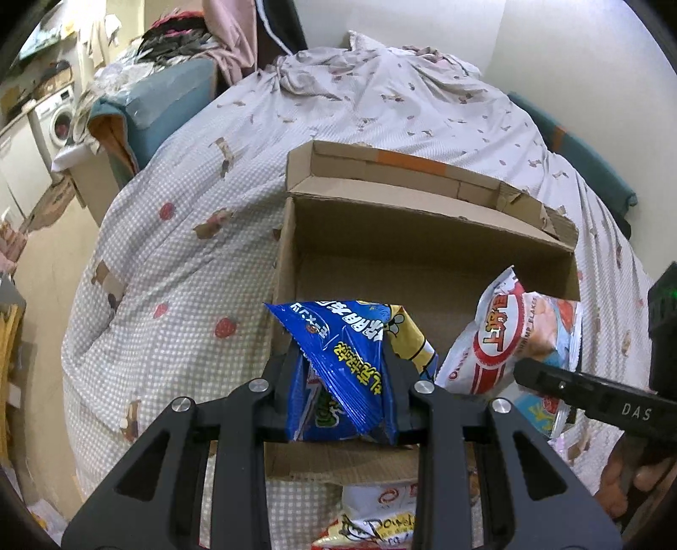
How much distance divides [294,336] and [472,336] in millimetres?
131

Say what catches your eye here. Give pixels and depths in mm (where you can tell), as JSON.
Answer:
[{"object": "blue snack bag", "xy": [343, 351], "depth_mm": 98}, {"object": "teal cushion", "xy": [169, 106], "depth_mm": 300}, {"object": "open cardboard box", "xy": [423, 229], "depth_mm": 192}, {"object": "checked cover", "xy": [178, 271], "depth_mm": 271}, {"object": "washing machine", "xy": [59, 119]}]

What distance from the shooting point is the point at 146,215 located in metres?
0.260

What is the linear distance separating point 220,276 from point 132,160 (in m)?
0.220

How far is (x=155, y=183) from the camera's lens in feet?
0.901

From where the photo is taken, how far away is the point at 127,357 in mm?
209

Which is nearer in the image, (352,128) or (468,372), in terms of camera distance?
(468,372)

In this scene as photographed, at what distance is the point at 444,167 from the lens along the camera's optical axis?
325mm

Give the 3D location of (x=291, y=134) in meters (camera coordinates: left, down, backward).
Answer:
(0.101, -0.283, -0.481)

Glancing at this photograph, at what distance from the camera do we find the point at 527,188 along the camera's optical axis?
1.596 ft

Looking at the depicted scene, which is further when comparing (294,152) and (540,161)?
(540,161)

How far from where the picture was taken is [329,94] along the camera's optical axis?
2.078 feet

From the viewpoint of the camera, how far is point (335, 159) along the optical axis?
316mm

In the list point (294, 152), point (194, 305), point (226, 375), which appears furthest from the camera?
point (194, 305)

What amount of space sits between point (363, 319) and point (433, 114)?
832mm

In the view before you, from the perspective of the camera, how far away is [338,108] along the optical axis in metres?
0.588

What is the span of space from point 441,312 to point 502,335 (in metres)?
0.116

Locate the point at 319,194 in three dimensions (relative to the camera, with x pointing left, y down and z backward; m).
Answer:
(0.014, -0.051, -0.168)
